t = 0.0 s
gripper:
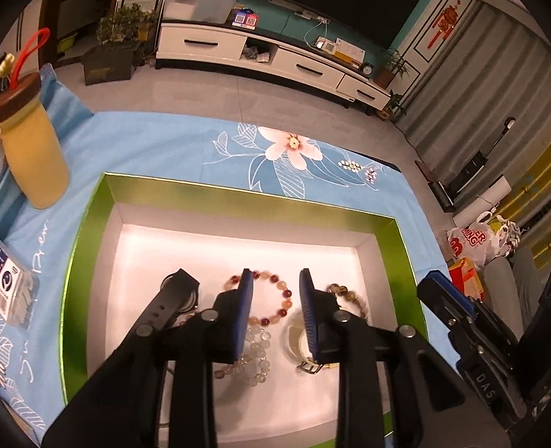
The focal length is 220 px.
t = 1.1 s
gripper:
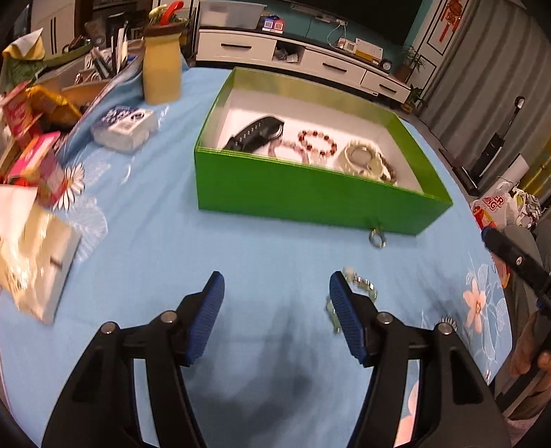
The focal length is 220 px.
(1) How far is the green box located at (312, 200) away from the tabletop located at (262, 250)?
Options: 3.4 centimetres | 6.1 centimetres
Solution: 6.1 centimetres
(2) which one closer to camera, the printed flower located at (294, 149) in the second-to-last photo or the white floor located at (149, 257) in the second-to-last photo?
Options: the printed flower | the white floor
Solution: the white floor
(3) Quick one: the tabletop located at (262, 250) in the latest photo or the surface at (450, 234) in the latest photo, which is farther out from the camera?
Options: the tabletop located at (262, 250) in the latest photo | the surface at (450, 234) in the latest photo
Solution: the surface at (450, 234) in the latest photo
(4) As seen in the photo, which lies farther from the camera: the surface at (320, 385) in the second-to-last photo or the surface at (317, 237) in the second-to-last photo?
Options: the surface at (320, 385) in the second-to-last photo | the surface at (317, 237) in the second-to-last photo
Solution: the surface at (317, 237) in the second-to-last photo
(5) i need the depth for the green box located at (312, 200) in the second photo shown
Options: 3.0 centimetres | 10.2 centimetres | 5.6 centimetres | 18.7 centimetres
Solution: 18.7 centimetres
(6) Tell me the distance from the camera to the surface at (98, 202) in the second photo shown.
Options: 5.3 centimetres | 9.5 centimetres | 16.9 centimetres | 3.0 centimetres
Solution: 16.9 centimetres
